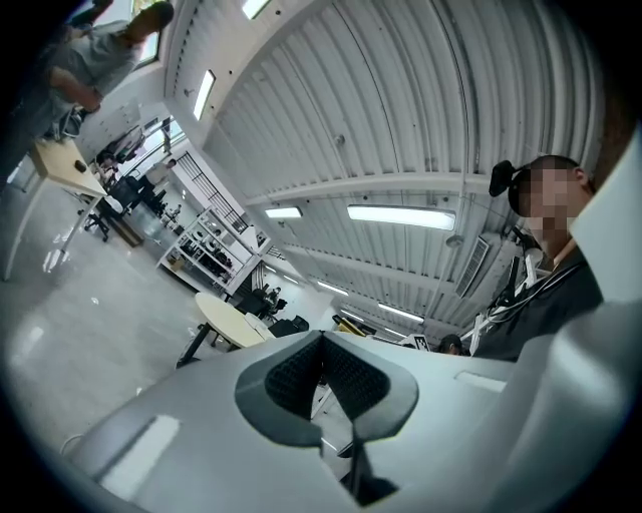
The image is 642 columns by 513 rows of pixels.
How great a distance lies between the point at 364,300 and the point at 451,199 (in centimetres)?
421.0

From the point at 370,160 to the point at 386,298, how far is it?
381.4cm

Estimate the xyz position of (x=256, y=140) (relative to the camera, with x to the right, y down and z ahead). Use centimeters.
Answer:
(-110.7, -202.0, 215.0)

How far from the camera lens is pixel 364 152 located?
4.890 ft

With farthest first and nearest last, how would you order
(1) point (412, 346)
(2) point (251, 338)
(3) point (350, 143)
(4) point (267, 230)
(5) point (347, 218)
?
(4) point (267, 230) > (5) point (347, 218) > (3) point (350, 143) > (2) point (251, 338) > (1) point (412, 346)

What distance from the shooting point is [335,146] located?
62.97 inches

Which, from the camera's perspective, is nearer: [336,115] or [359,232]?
[336,115]

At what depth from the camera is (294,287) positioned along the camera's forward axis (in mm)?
7031

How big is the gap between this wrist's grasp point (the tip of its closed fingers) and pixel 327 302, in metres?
6.102

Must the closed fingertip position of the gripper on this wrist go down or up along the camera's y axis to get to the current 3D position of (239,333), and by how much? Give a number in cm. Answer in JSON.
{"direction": "down", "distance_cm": 59.6}

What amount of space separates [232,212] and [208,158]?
6.342 m

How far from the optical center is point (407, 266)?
2.571 m

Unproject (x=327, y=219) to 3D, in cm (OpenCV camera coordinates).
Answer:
(15.1, -71.4, 292.2)

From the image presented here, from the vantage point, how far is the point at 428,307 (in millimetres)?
3136

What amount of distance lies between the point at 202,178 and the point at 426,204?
10342 millimetres

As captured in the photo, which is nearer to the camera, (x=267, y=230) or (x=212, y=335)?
(x=212, y=335)

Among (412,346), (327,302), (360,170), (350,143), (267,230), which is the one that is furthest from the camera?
(327,302)

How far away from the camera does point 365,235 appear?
8.634 ft

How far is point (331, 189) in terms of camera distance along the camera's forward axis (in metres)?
1.988

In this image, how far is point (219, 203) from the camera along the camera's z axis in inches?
316.27

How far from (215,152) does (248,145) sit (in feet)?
5.271

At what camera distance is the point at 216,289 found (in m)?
4.093

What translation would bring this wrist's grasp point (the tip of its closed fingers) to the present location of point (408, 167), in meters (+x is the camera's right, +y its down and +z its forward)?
(0.946, -1.003, 1.241)

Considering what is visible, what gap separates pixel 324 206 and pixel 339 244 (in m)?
1.053

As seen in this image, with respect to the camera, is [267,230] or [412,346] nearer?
[412,346]

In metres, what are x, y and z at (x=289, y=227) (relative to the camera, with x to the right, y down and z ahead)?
(-0.843, -0.783, 4.110)

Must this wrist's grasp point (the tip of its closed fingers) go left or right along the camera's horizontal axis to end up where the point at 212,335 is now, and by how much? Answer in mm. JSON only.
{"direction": "left", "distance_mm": 1678}
